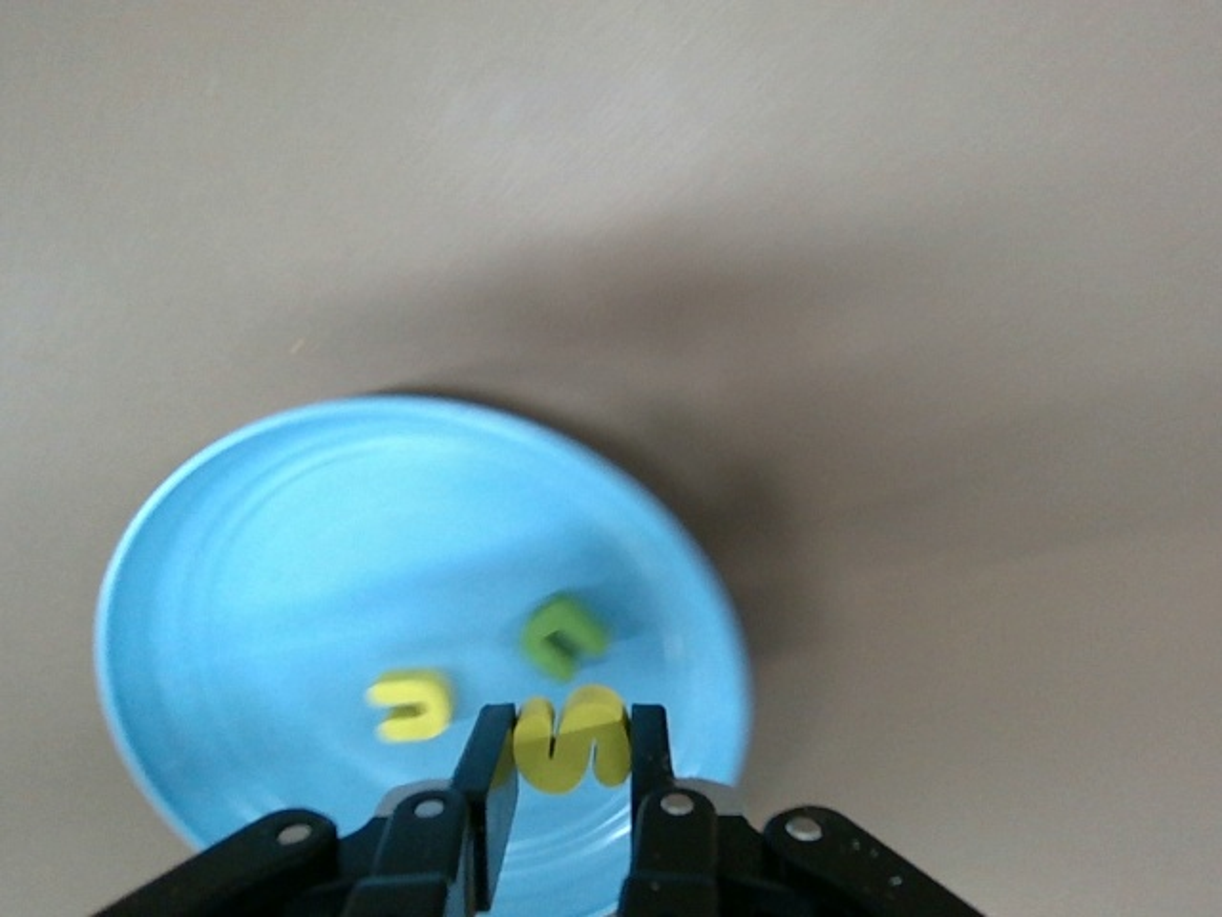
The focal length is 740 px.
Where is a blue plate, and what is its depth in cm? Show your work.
Position in the image: (340, 543)
Opposite edges: (96, 648), (710, 569)
Span in pixels = sqrt((710 - 96)**2 + (648 - 569)**2) = 619 px
True span ~ 18.5 cm
Distance = focal length * true span / span in pixels = 740 * 18.5 / 619 = 22.1 cm
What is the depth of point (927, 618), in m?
0.235
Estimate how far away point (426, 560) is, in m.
0.229
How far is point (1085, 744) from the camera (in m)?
0.249
